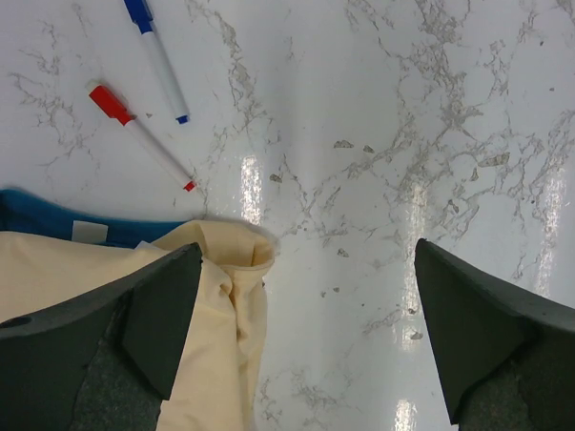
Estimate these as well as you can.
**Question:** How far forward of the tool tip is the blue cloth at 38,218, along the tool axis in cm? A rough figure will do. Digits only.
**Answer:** 11

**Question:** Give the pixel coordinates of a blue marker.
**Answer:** 153,51

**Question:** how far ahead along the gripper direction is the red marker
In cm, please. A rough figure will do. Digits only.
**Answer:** 15

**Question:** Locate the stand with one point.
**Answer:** stand not found

